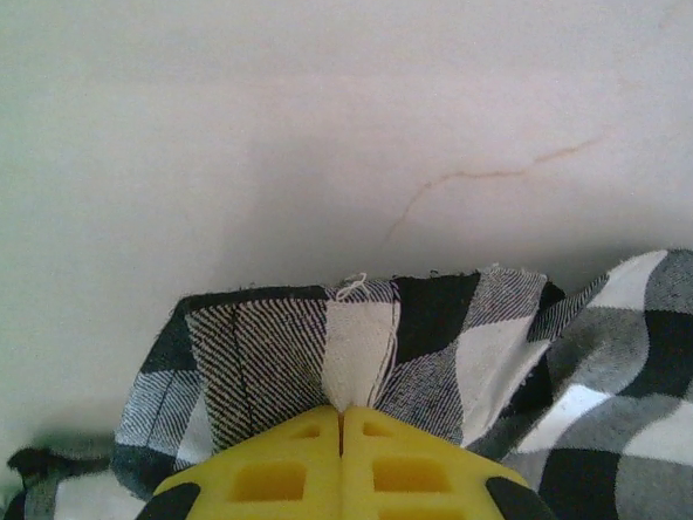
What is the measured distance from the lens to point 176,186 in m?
0.166

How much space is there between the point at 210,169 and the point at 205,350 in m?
0.099

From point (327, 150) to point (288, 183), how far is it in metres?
0.019

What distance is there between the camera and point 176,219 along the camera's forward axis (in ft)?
0.552

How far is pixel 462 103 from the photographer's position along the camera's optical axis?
0.173 metres

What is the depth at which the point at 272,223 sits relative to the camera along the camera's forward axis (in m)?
0.173

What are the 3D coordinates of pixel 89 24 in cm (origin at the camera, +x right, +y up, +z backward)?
(-8.7, 8.0, -15.2)

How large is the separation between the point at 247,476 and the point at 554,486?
0.556 ft

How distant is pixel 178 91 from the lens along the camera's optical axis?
6.28 inches

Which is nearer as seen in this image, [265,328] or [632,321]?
[265,328]

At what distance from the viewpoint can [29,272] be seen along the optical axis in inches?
6.51

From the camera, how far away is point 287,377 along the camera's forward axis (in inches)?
3.47

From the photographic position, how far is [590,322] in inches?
7.03

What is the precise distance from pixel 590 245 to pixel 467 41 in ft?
0.314

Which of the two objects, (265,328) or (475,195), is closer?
(265,328)

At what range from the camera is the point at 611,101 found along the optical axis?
18.0 cm

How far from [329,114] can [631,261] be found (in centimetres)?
12.6

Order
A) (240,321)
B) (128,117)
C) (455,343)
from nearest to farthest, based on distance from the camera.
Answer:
(240,321) < (455,343) < (128,117)

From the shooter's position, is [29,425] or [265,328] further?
[29,425]

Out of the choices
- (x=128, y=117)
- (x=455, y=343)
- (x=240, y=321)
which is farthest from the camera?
(x=128, y=117)

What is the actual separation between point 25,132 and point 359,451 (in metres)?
0.160

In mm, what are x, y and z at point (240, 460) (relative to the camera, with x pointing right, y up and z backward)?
(-16, -31, -69)

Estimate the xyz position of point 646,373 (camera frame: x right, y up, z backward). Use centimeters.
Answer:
(12.0, -4.5, -18.5)
